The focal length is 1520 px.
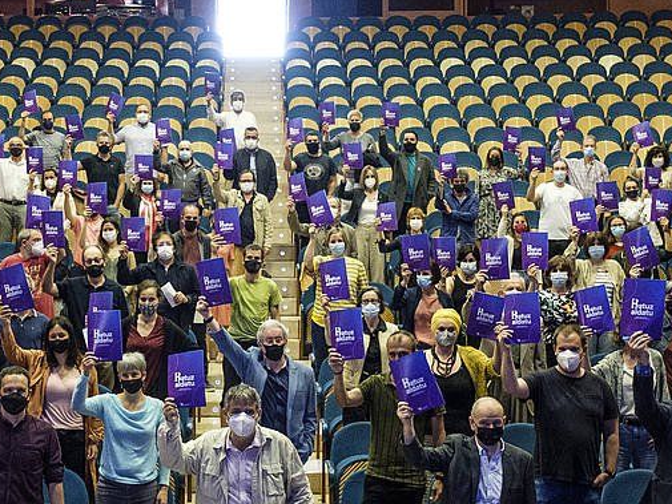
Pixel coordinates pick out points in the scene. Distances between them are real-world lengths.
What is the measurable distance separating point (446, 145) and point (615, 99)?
2.26m

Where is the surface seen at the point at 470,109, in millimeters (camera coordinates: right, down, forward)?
(1197, -1271, 13617)

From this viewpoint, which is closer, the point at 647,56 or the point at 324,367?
the point at 324,367

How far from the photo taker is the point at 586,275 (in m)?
8.61

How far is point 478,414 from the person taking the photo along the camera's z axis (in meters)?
5.79

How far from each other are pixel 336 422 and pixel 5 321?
1.79m

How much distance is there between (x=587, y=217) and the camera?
912 cm

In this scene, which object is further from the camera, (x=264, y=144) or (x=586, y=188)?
(x=264, y=144)

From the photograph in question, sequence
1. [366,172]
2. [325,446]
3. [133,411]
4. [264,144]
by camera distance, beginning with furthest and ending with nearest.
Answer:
1. [264,144]
2. [366,172]
3. [325,446]
4. [133,411]

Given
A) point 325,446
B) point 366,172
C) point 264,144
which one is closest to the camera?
point 325,446

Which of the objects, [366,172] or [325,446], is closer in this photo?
[325,446]

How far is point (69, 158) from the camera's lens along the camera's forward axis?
11.6m

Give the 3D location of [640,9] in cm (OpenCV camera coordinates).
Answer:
(374, -298, 1883)

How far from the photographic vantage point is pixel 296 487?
6024mm

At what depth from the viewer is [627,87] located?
14572 millimetres

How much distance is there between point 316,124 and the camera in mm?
13526

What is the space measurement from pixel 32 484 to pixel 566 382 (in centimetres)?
224

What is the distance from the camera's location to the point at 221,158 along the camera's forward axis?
11200mm

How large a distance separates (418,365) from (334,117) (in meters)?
7.34

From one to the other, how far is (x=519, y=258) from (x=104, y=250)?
2.70 m

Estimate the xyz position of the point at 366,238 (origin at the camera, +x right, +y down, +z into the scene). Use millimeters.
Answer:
(196, -87, 9834)

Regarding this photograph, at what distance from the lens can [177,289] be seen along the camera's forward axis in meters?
8.42

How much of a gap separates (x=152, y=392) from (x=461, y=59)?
9211mm
